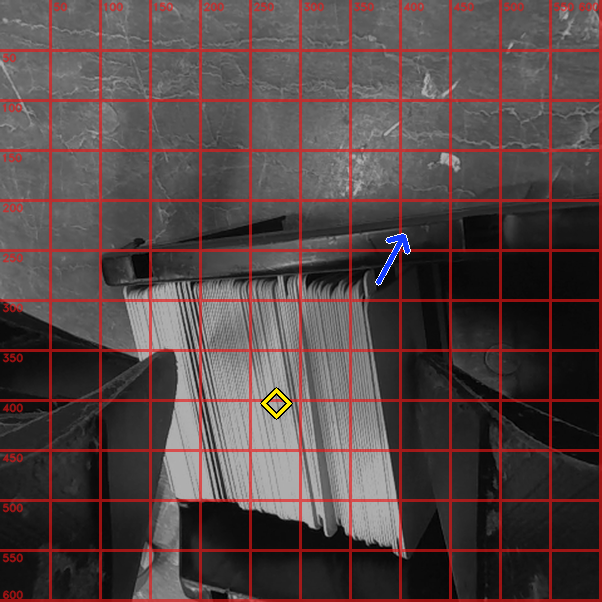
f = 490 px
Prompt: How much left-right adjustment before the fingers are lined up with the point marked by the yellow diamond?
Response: Left by 0.2 inches.

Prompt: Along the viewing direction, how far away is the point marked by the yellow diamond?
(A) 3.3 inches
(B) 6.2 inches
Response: (B)

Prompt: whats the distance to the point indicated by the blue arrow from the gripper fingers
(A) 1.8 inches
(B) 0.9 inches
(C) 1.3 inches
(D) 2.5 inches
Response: (D)

